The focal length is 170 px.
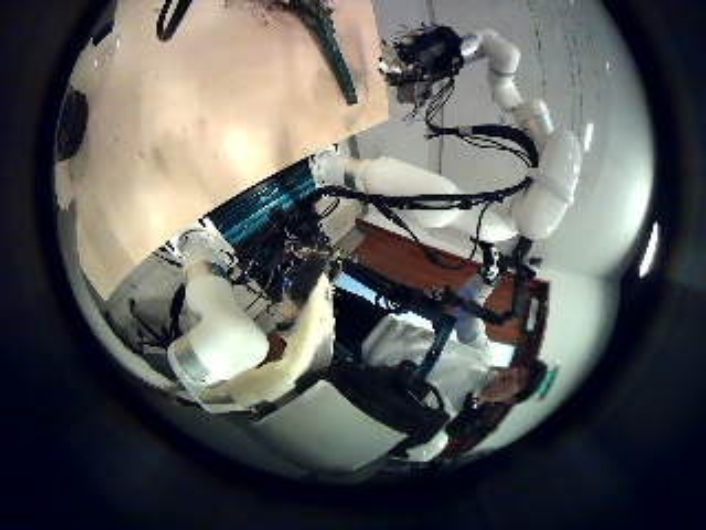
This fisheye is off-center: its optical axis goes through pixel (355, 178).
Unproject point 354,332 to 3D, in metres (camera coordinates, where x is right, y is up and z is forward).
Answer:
(-0.005, -0.604, 0.508)

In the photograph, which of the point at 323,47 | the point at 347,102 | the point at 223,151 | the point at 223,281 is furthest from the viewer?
the point at 347,102

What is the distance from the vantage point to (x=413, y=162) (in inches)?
50.01

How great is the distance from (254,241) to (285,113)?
0.378 meters

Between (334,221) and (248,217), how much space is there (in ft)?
4.260

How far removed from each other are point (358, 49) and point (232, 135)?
0.520 metres

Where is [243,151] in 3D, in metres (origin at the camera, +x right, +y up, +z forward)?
(-0.246, 0.062, 0.324)

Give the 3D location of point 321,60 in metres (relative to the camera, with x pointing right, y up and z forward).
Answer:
(-0.100, 0.345, 0.418)

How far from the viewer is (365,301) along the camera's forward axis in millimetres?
691

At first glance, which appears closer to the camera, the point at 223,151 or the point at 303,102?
the point at 223,151

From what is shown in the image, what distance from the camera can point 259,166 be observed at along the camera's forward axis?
1.179ft

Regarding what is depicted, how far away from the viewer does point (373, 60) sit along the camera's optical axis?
595mm

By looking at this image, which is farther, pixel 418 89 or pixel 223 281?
pixel 418 89

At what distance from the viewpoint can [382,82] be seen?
0.669 m

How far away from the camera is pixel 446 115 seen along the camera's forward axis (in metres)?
0.958

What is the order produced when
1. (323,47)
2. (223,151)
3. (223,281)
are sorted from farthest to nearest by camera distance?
(323,47) → (223,151) → (223,281)

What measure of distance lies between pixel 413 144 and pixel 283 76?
104.8 centimetres

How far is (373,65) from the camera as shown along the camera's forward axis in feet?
1.967

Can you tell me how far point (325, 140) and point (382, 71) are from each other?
0.841ft

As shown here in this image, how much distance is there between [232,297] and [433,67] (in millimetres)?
637

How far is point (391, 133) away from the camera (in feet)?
4.189

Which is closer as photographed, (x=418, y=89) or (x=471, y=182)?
(x=418, y=89)

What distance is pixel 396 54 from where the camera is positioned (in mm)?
349
